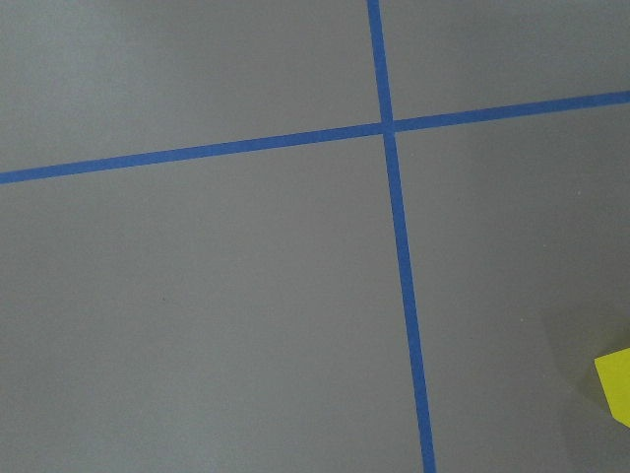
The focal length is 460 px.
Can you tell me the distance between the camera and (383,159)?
389 mm

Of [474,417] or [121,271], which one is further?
[121,271]

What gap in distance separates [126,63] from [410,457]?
420mm

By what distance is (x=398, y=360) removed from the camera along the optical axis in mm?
383

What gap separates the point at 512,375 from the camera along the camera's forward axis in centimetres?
37.6

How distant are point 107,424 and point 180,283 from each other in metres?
0.139

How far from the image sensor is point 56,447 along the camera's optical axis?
0.400 meters

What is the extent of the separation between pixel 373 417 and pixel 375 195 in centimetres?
18.6

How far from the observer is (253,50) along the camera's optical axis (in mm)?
399

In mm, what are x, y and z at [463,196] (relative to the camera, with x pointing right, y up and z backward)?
(124, 35, -383)

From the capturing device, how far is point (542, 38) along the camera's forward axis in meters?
0.382

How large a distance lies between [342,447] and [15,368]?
0.296m

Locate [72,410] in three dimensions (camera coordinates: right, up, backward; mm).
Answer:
(-213, -151, -400)

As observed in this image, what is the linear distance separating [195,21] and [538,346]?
405 millimetres

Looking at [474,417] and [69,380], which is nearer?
[474,417]

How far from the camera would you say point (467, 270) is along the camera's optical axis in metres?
0.381

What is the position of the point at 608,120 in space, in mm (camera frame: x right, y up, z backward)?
(243, 97, -377)

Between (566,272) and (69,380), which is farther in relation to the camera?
(69,380)

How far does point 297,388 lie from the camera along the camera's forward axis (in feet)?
1.272

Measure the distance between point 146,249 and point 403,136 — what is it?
0.243 m

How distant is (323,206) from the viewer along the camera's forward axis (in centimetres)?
39.1
